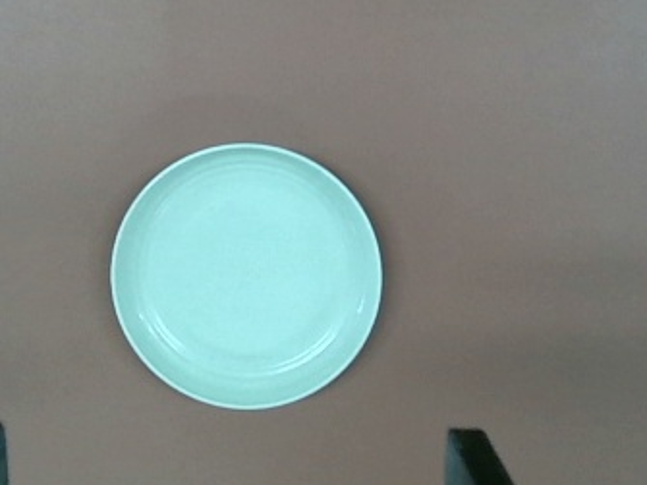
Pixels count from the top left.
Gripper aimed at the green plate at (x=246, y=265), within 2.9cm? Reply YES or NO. NO
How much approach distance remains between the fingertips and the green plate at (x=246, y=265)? about 15.6in
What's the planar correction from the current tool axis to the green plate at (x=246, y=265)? 0.5in left; 2.2in down
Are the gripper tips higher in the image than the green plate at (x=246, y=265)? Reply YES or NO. NO
